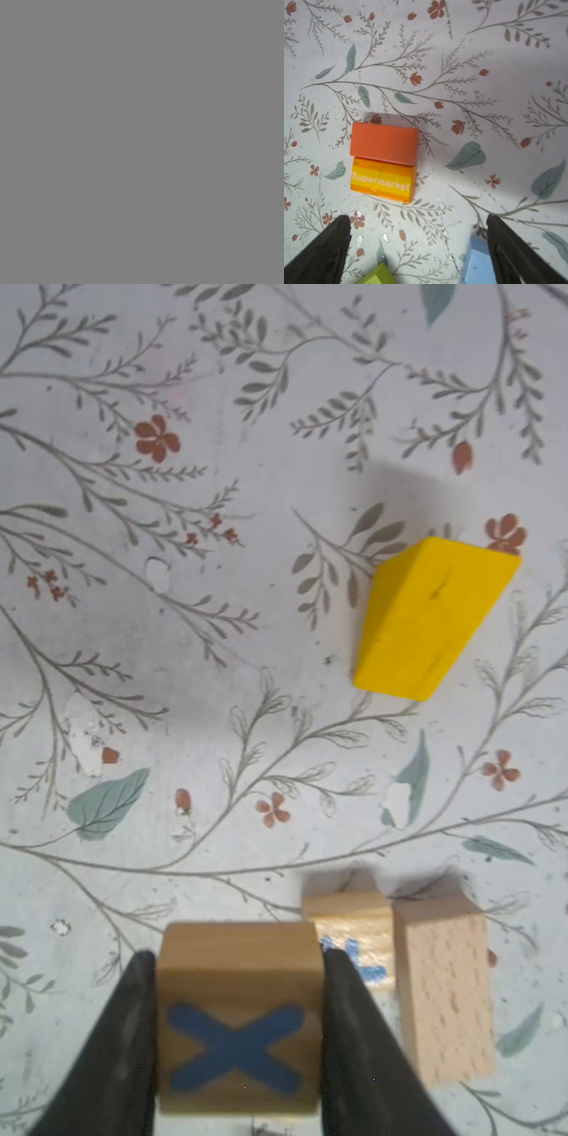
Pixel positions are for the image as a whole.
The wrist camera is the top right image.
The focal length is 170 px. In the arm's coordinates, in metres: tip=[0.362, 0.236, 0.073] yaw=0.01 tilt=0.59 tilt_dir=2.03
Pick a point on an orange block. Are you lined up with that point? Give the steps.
Orange block: pixel (384, 143)
Going straight down, the gripper lands at: (434, 195)
Offset right in the image ≈ -0.040 m
Offset up in the image ≈ 0.042 m
Image right, in the arm's axes = (cos(yaw), sin(yaw)) = (cos(0.01), sin(0.01)) = (1.000, 0.010)
Image up, in the arm's axes = (-sin(yaw), cos(yaw)) = (-0.010, 1.000)
Move = offset right × image right + offset up × image up = -0.040 × (1.000, 0.010) + 0.042 × (-0.010, 1.000) = (-0.040, 0.042) m
New position = tip + move = (0.362, 0.236) + (-0.040, 0.042) = (0.322, 0.278) m
Length of the move = √((-0.040)² + 0.042²) = 0.058 m
Lined up (within 0.02 m)? 0.058 ≥ 0.02, so no
